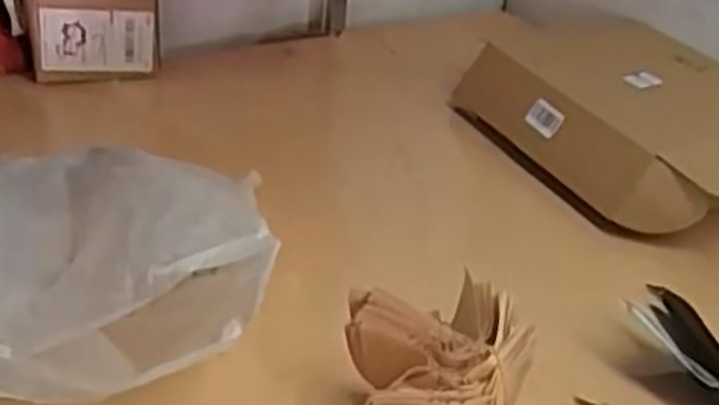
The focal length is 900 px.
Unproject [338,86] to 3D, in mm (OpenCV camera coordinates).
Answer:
(-28, -157, 1248)

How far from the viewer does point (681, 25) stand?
1.239 metres

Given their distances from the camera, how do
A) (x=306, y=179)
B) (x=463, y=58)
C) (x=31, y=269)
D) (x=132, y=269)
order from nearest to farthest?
1. (x=132, y=269)
2. (x=31, y=269)
3. (x=306, y=179)
4. (x=463, y=58)

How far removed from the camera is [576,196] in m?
0.996

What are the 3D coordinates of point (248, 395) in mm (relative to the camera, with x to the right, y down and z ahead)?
(-85, 148, 692)

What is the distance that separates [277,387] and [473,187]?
1.495 ft

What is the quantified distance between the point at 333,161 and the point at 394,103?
13.7 cm

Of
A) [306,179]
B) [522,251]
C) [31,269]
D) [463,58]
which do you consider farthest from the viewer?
[463,58]

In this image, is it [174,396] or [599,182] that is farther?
[599,182]

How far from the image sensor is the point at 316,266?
0.983 m

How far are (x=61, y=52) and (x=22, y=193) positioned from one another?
0.451 meters

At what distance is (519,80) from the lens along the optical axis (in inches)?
44.86

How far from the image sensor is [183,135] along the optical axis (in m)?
1.121

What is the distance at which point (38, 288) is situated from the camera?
632 mm

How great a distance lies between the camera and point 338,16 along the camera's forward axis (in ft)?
4.755

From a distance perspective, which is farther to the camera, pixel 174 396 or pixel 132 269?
pixel 174 396

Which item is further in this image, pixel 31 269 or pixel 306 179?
pixel 306 179

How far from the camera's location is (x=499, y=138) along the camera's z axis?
1118 mm

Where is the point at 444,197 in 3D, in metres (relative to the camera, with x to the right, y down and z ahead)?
(0.103, -0.005, 1.073)

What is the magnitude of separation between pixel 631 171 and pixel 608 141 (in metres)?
0.054

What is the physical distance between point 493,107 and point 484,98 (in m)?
0.022

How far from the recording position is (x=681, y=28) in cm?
123.5

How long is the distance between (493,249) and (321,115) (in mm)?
339
